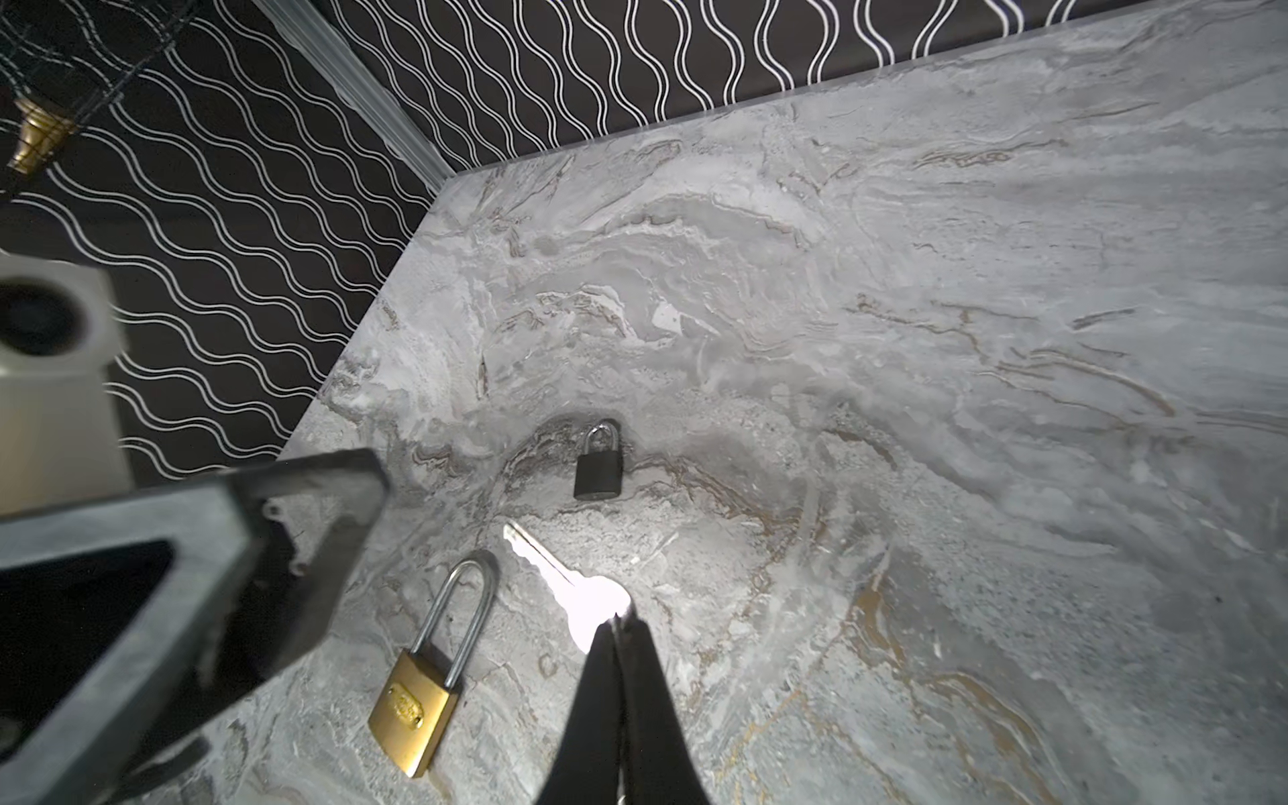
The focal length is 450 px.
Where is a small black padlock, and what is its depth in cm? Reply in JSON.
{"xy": [597, 484], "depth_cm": 29.7}
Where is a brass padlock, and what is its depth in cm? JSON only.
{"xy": [413, 708], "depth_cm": 28.0}
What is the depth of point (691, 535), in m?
0.262
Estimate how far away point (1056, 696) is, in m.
0.169
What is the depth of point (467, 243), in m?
0.557
